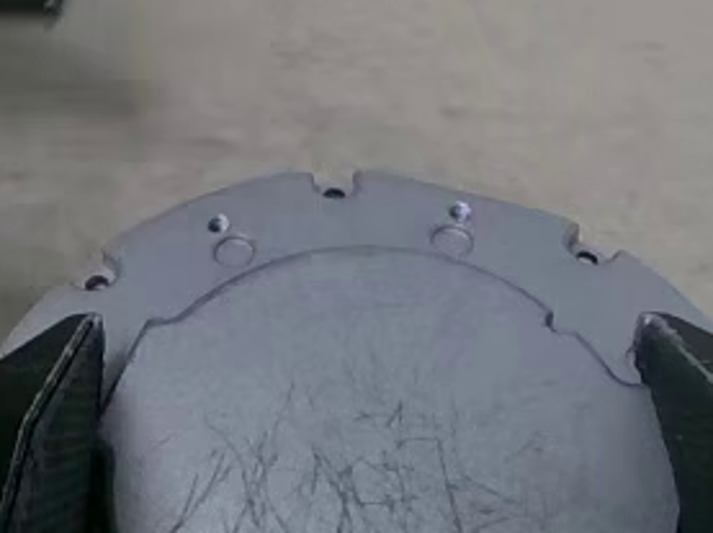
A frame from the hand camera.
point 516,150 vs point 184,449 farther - point 516,150
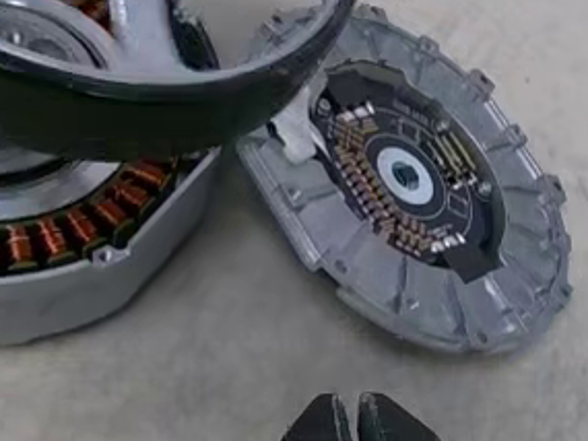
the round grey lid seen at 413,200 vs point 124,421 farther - the round grey lid seen at 413,200
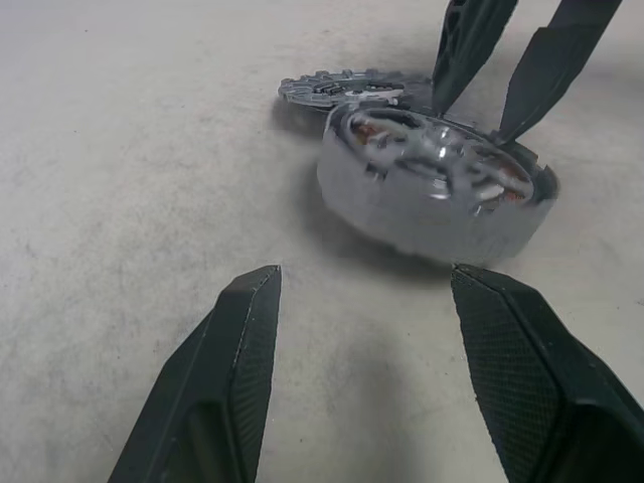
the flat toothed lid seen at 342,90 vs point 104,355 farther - the flat toothed lid seen at 342,90
